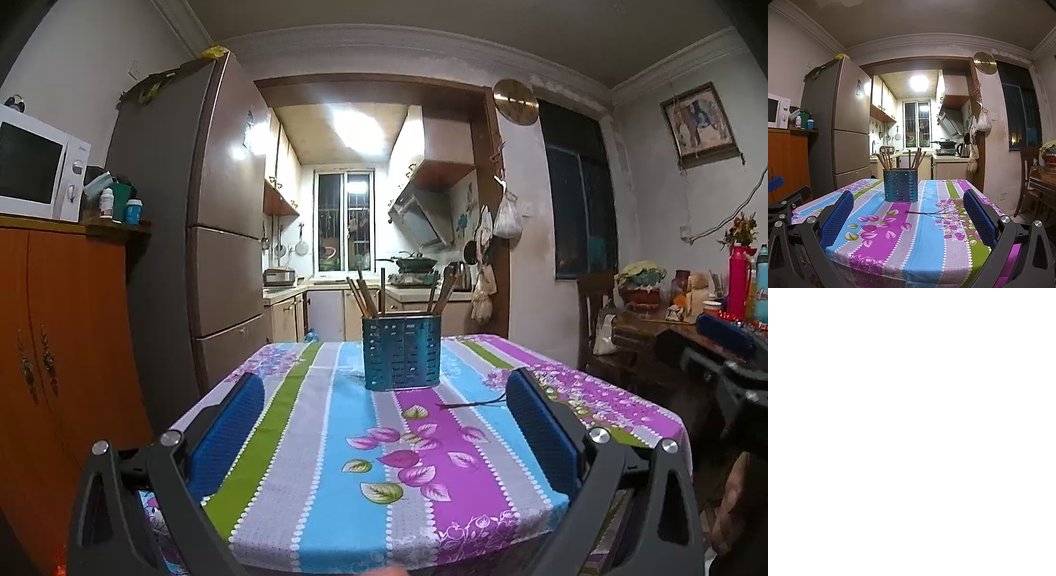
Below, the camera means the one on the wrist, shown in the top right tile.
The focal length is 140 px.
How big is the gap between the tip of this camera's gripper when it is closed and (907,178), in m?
0.426

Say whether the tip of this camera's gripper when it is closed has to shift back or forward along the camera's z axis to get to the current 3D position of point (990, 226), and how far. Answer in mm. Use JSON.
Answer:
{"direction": "back", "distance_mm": 64}

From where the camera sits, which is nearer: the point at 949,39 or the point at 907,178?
the point at 907,178

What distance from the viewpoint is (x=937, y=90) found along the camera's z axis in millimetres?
2942

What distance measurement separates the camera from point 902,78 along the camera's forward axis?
2.554 metres

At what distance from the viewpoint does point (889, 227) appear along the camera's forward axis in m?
0.337

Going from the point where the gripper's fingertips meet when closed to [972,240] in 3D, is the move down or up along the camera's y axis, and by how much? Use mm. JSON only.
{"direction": "down", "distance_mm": 188}

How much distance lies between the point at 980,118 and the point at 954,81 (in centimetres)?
72.2

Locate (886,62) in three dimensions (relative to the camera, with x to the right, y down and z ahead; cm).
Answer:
(-32.8, -110.1, 159.0)

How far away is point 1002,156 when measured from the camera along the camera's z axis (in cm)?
138.5

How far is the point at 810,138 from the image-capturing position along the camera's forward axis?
0.997 metres

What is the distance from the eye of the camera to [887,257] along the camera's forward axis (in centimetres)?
20.9

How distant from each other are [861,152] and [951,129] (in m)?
1.954

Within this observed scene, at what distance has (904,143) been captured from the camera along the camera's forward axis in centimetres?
382.9

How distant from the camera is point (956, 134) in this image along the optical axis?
254.8 cm

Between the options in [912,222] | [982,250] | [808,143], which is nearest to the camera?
[982,250]

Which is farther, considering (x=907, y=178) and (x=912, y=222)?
(x=907, y=178)

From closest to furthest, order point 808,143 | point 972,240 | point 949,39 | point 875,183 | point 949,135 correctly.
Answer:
1. point 972,240
2. point 875,183
3. point 808,143
4. point 949,39
5. point 949,135

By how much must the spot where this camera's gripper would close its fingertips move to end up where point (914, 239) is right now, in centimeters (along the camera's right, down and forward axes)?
(1.1, 19.4, 15.3)

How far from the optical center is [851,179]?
1100 mm

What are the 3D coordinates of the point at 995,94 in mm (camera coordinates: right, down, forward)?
(1050, -632, 1409)

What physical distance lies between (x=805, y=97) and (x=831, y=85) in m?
0.437

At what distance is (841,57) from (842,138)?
77.1cm

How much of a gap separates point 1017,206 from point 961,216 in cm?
172.4

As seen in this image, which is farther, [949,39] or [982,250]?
[949,39]

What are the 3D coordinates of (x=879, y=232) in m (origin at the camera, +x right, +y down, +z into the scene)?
(-0.087, 0.241, 0.310)

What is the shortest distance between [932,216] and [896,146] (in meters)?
3.387
